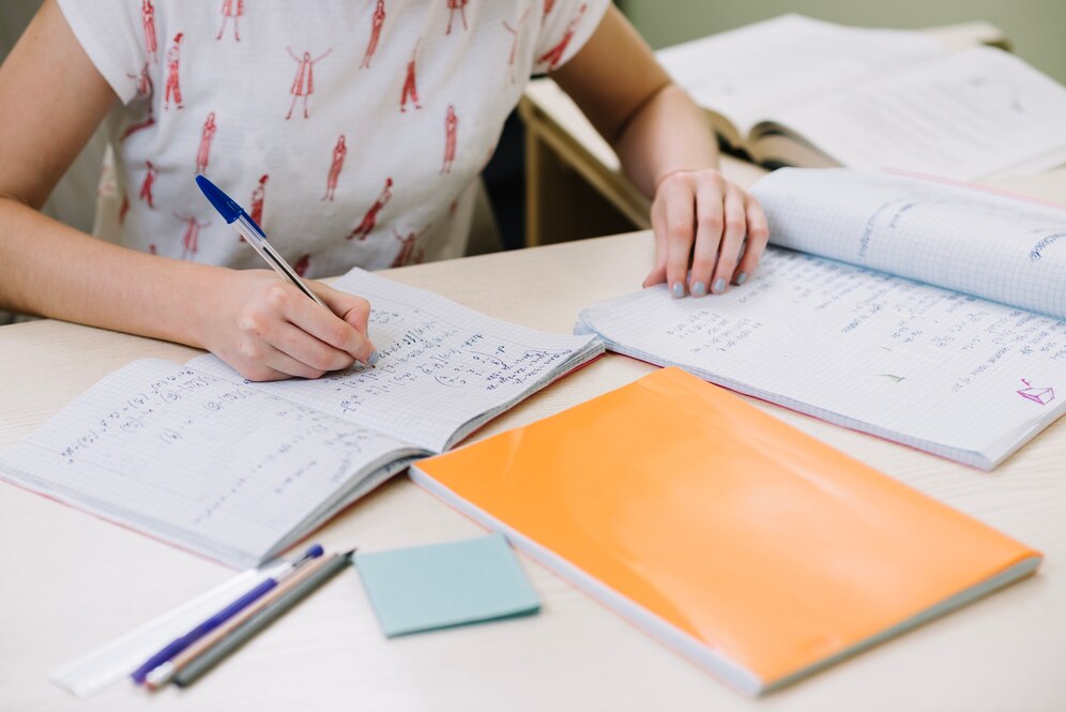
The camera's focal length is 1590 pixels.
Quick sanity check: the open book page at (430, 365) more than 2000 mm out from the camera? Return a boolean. False
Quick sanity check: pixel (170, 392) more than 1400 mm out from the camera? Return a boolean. False
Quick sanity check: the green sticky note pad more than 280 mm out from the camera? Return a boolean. True
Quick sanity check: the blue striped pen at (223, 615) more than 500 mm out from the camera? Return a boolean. True
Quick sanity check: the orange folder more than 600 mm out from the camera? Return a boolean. True
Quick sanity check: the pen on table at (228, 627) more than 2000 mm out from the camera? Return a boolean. False
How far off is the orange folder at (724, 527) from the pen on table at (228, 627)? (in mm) I get 221 mm.
